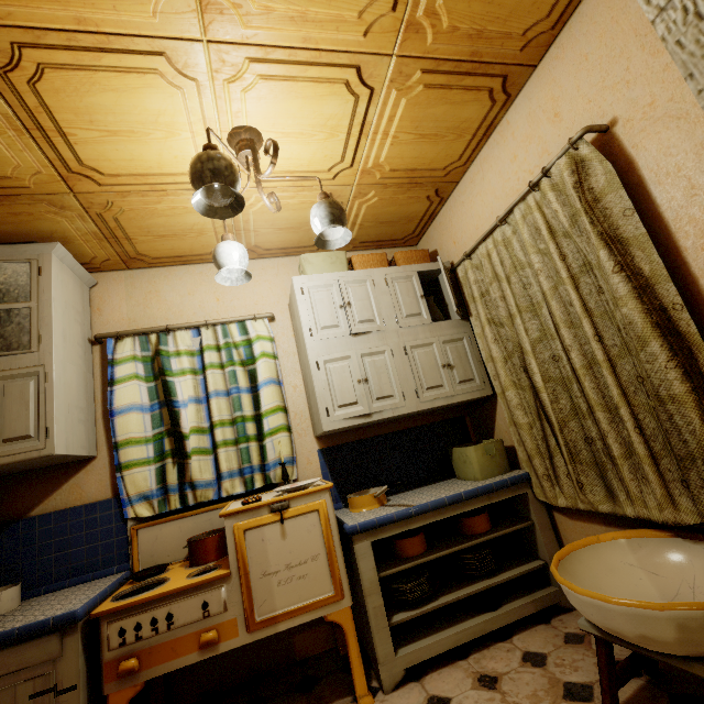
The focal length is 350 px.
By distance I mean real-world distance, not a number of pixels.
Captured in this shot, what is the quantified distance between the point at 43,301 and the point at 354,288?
1.93m

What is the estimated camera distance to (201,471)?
238 cm

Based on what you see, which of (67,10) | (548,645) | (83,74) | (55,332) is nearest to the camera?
(67,10)

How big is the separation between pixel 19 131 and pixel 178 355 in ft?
4.71

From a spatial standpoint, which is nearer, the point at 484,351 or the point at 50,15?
the point at 50,15

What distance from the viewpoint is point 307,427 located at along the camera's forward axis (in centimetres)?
271

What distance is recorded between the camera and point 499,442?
246cm

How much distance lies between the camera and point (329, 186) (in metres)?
2.39

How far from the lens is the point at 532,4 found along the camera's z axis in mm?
1584

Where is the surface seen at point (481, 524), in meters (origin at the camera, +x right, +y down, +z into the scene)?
(0.83, 1.11, 2.26)

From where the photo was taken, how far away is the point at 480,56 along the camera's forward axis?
176 centimetres

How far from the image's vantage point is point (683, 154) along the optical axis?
4.42 ft

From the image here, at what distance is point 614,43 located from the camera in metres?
1.51

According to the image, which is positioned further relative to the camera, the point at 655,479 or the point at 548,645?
the point at 548,645

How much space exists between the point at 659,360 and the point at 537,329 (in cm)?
66

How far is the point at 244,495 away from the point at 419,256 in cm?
230

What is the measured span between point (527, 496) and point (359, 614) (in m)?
1.28

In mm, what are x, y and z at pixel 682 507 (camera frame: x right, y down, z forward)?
(1365, 643, 1454)

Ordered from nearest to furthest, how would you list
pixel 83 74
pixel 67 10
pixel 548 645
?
pixel 67 10, pixel 83 74, pixel 548 645

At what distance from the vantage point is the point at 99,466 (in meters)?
2.34

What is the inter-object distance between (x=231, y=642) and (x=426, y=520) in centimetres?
117

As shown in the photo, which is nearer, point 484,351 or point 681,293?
point 681,293

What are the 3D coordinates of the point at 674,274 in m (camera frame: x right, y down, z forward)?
(1.31, -0.32, 1.43)
